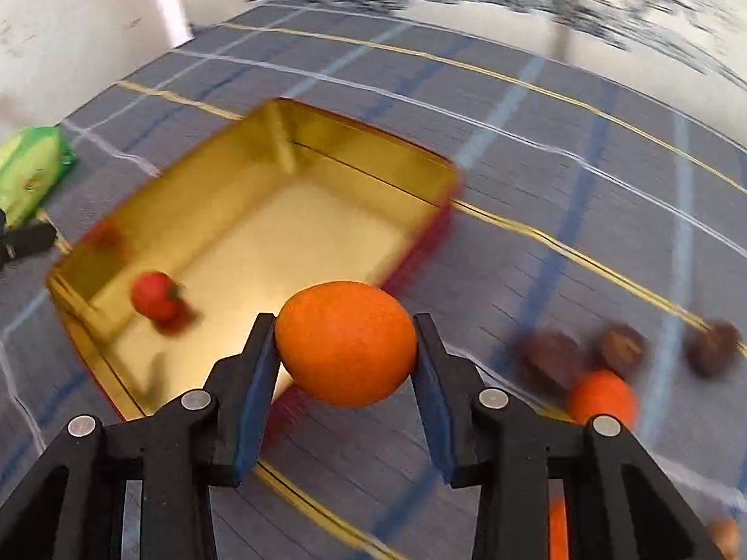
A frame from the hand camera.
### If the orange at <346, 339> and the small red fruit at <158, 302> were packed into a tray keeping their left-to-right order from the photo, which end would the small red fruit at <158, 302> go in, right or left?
left

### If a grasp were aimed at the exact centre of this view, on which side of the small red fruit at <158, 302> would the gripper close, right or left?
right

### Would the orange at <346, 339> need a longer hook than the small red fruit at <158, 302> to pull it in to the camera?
no

